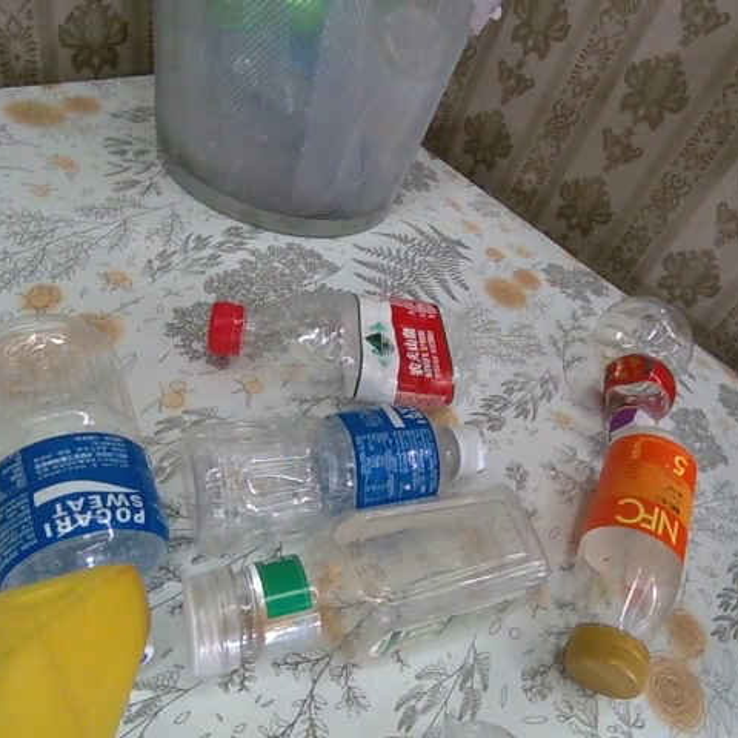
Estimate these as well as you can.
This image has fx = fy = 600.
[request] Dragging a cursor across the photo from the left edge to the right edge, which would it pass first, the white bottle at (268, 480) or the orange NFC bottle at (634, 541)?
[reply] The white bottle.
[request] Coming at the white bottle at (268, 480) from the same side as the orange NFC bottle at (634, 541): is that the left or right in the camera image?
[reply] Right.
